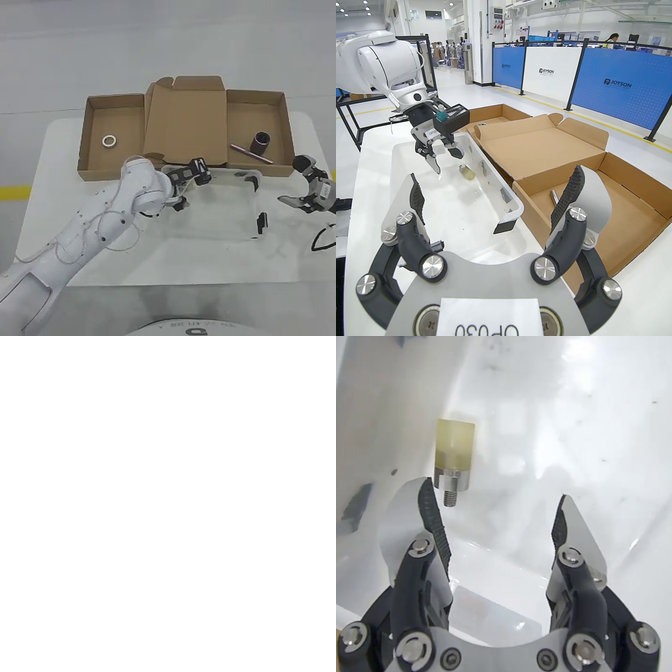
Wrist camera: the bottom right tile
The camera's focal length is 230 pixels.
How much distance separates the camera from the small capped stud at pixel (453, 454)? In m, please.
approx. 0.145m

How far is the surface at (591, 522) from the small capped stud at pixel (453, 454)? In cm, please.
approx. 11.0cm

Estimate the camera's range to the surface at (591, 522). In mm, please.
approx. 170mm

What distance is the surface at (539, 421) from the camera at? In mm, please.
approx. 153mm

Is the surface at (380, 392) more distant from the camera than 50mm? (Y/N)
Y

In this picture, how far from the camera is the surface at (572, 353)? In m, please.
approx. 0.140m

